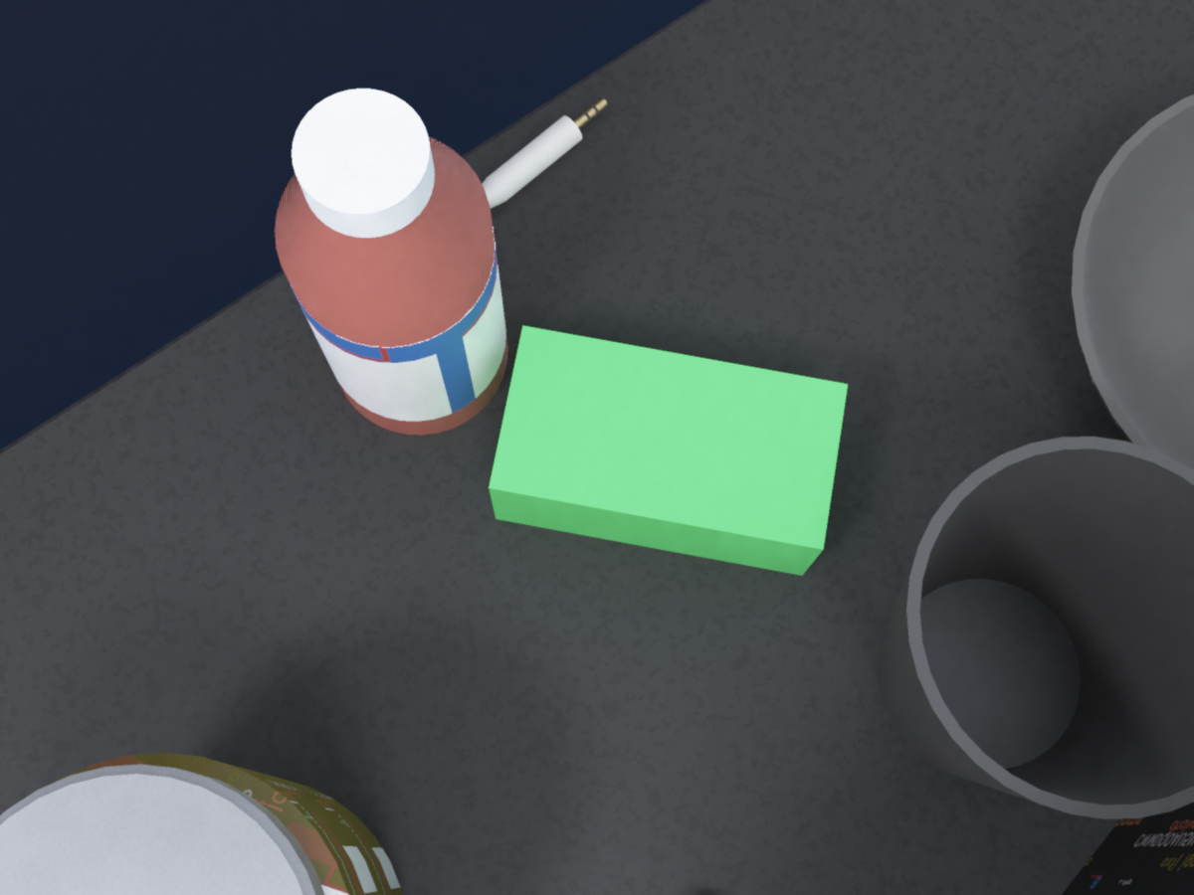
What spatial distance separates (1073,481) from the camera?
37.0 cm

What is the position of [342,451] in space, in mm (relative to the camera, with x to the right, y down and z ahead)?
(-76, 1, 453)

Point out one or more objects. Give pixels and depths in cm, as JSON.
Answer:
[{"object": "block", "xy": [668, 450], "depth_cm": 41.5}, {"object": "plug", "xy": [537, 155], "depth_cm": 47.0}]

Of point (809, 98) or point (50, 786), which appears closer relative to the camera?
point (50, 786)

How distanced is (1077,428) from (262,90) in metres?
0.404

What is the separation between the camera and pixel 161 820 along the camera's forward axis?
0.997 feet

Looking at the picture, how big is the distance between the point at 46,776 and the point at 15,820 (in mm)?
131

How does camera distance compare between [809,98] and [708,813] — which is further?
[809,98]

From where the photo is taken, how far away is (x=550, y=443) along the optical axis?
0.415 metres

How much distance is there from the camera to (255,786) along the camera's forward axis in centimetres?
32.4

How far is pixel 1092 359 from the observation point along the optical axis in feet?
1.375

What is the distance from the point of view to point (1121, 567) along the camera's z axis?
396 millimetres

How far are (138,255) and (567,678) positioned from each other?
1.322 feet

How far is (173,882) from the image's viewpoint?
301 millimetres

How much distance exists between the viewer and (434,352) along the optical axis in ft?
1.273

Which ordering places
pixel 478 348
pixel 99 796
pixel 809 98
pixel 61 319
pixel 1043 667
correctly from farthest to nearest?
pixel 61 319, pixel 809 98, pixel 1043 667, pixel 478 348, pixel 99 796

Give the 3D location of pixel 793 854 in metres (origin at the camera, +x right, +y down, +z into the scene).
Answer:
(0.055, 0.114, 0.425)

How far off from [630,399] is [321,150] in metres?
0.123
